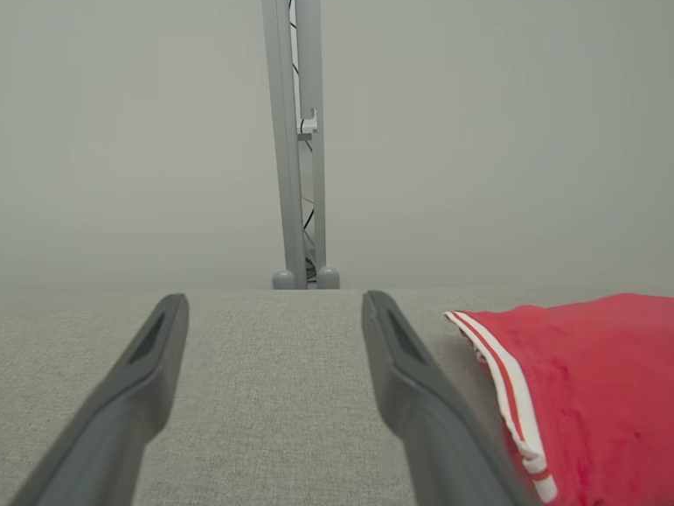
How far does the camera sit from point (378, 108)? About 0.645 meters.
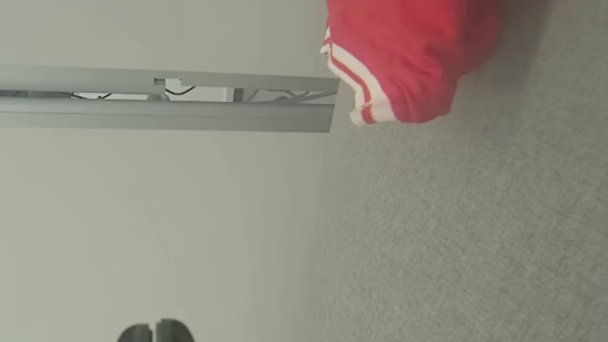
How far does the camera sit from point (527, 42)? About 0.252 meters.
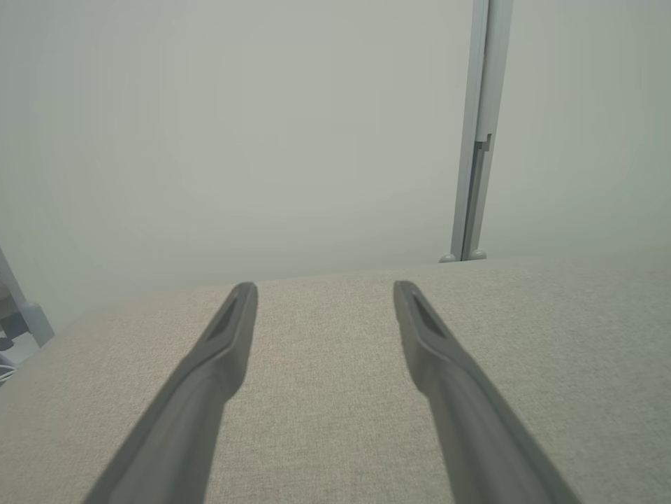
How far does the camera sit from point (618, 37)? About 0.660 meters.
